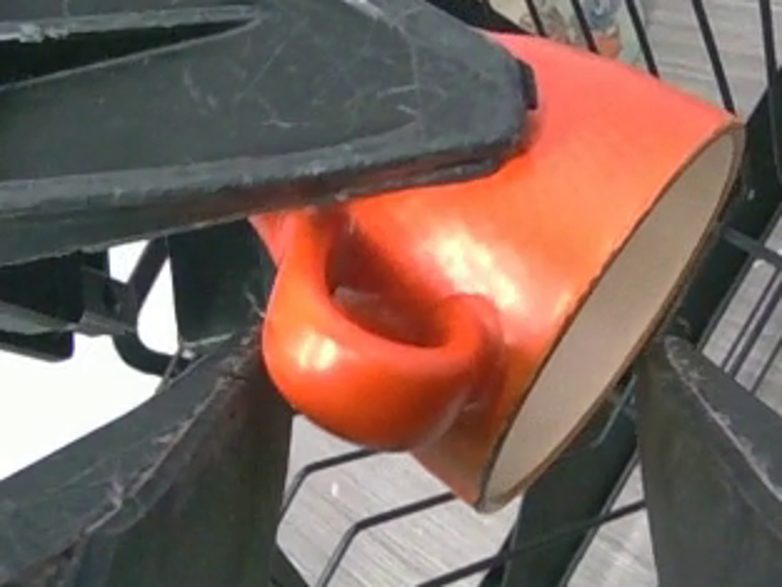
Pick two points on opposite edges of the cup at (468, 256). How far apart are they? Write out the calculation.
Real size ≈ 5.5 cm
Edges: (368, 447), (578, 50)
Size in pixels = √((578 - 368)² + (447 - 50)²) = 449 px
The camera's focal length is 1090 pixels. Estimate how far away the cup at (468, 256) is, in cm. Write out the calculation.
Depth = focal length · real size / size in pixels = 1090 · 5.5 / 449 = 13.4 cm
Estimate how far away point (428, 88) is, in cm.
12.6
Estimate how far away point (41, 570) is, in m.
0.069
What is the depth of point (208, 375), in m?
0.122
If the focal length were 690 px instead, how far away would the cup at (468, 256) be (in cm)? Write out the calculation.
Depth = focal length · real size / size in pixels = 690 · 5.5 / 449 = 8.5 cm
